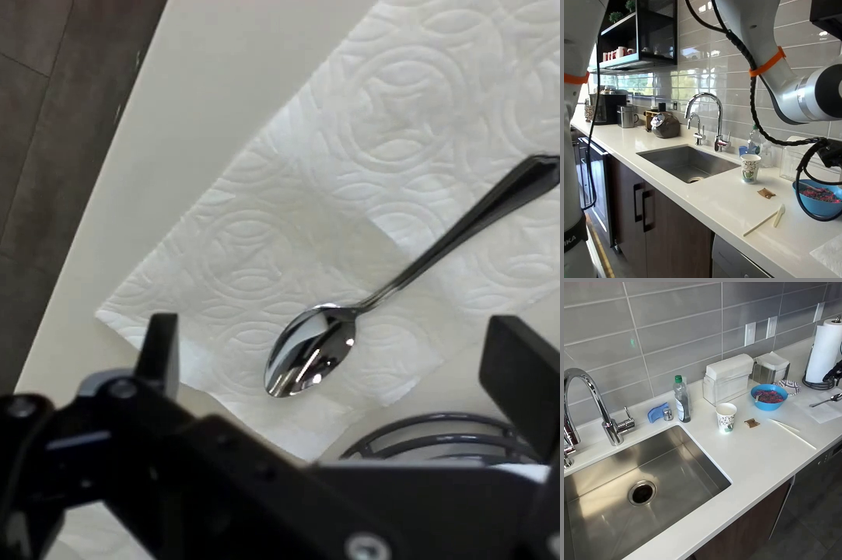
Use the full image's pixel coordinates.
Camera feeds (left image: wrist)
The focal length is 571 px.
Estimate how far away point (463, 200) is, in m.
0.281
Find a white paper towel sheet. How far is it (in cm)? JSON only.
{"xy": [257, 241], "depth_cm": 30.1}
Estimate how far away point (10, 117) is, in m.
1.164
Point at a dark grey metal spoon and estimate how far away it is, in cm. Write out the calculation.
Location: (313, 351)
Edge pixels: (265, 384), (543, 155)
Span in the image = √((543 − 265)² + (384 − 155)²) = 360 px
Real span ≈ 18.9 cm
Depth = focal length × real span ÷ span in the image = 571 × 18.9 ÷ 360 = 30.0 cm
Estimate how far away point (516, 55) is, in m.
0.243
